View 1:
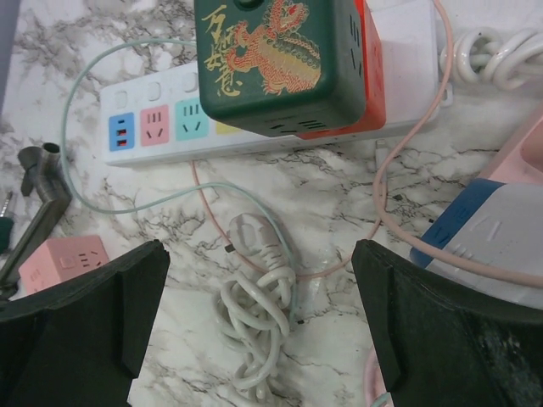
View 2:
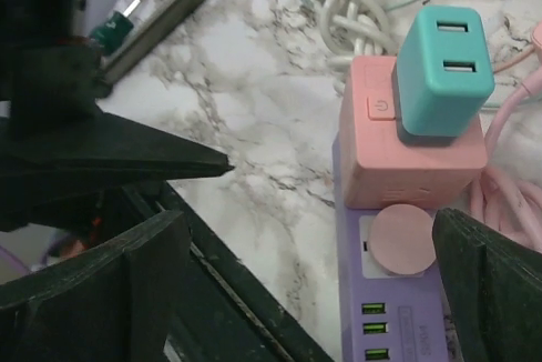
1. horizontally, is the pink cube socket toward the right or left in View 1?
Left
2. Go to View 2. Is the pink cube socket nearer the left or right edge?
Right
